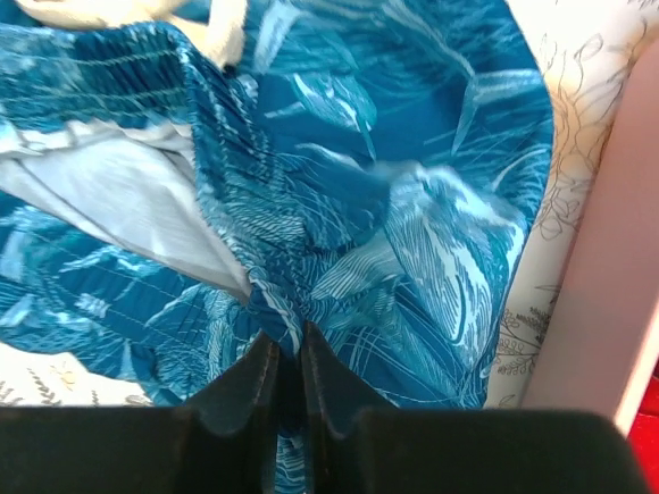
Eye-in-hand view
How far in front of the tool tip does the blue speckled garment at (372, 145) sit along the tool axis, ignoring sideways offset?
0.075 m
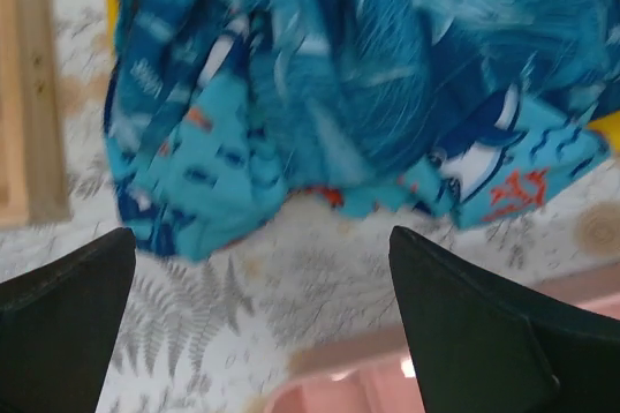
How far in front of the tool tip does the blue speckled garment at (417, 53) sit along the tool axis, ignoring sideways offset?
0.098 m
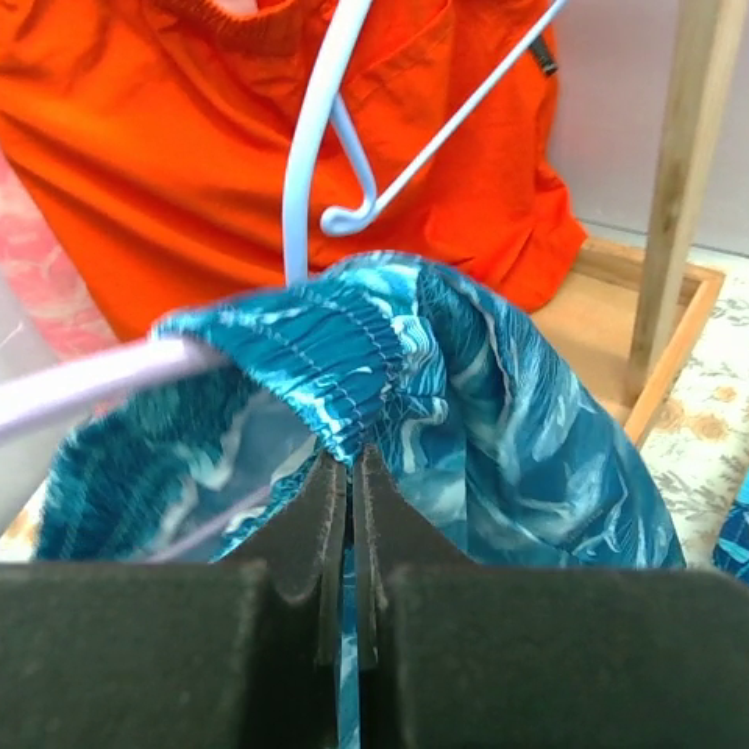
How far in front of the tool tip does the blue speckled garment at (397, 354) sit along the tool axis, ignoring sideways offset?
0.021 m
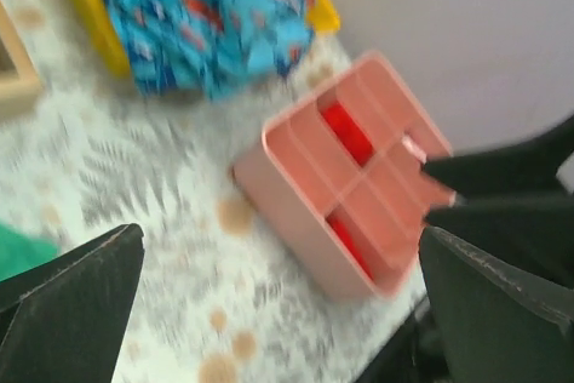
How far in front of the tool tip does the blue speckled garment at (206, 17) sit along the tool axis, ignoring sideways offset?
0.373 m
